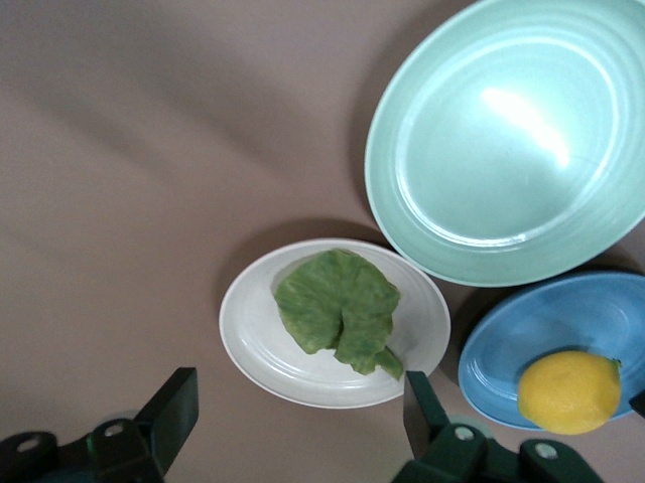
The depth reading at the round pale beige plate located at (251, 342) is 35.6 cm.
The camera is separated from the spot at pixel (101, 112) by 26.4 cm.
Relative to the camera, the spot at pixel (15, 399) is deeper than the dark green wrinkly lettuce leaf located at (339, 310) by 10.5 cm.
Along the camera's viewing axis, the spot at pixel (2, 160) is 28.4 cm out.
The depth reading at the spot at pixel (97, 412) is 43.7 cm.
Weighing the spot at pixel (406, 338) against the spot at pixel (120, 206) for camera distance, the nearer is the spot at pixel (120, 206).
